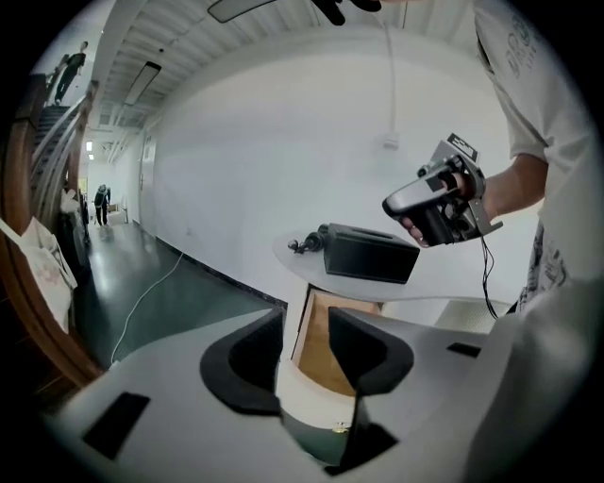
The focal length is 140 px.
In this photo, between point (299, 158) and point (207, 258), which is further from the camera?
point (207, 258)

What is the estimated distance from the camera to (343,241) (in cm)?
27.8

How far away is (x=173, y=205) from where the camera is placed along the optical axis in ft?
4.490

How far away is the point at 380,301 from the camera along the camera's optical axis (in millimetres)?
248

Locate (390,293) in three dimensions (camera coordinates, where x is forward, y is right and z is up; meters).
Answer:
(0.261, 0.184, -0.114)

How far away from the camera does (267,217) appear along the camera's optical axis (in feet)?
3.215

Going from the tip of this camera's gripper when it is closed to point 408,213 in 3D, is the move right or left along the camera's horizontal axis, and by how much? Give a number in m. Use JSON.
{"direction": "right", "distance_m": 0.133}

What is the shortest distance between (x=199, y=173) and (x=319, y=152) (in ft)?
3.767

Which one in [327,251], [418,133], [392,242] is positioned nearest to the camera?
[392,242]

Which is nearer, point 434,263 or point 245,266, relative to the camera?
point 434,263

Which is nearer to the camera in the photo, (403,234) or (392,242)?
(392,242)

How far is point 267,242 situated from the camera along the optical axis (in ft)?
3.363

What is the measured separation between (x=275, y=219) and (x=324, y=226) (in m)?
0.545

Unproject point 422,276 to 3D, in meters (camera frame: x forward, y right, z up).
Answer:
(0.731, 0.760, -0.238)

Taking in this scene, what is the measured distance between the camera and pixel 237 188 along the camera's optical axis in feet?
3.312

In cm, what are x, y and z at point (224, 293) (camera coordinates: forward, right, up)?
(115.4, -71.6, -49.6)

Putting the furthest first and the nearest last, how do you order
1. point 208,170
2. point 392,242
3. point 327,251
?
point 208,170 → point 327,251 → point 392,242

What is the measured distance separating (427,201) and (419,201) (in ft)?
0.037

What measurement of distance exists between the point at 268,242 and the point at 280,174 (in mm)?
490

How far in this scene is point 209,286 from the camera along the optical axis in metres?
1.186

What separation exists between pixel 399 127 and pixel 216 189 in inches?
55.47

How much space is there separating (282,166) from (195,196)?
99.0 cm

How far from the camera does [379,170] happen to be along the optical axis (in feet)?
2.306

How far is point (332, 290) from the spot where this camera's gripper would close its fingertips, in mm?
165

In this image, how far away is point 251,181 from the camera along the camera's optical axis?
0.960 m

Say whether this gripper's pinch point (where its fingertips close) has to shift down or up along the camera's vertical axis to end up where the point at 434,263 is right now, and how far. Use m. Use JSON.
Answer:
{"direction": "down", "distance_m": 0.098}

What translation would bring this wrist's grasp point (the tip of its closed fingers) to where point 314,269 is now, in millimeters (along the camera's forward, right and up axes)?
(207, 19, -14)
